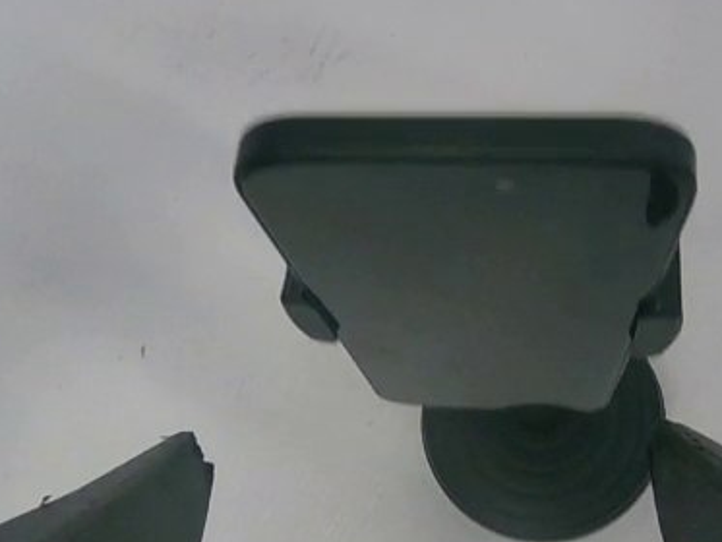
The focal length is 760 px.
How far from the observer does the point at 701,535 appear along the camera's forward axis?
4.47 inches

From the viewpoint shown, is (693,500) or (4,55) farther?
(4,55)

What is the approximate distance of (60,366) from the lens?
429mm

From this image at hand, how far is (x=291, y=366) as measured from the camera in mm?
392

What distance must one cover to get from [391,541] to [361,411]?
6.5 cm

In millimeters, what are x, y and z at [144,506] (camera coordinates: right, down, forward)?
(-34, 37, 118)

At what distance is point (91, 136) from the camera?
49.2 cm

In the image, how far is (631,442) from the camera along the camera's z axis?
0.321 metres

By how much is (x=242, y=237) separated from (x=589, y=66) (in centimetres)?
21.3

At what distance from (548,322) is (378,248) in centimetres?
4.7

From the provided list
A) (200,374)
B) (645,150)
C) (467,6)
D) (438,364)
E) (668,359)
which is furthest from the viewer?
(467,6)

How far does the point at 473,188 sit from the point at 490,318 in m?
0.055

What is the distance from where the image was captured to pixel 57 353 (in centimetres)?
43.3

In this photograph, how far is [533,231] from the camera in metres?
0.129

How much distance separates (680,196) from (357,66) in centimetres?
36.7

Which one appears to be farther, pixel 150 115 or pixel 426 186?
pixel 150 115

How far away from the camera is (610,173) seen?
0.109 m

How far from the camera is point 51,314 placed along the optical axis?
0.445m

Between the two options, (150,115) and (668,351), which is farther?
(150,115)

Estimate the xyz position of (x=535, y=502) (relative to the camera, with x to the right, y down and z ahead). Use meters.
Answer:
(0.078, 0.103, 0.323)

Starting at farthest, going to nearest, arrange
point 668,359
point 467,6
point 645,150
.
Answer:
point 467,6 → point 668,359 → point 645,150

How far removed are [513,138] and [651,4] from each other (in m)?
0.368

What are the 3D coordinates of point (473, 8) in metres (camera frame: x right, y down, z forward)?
(0.067, -0.152, 0.456)
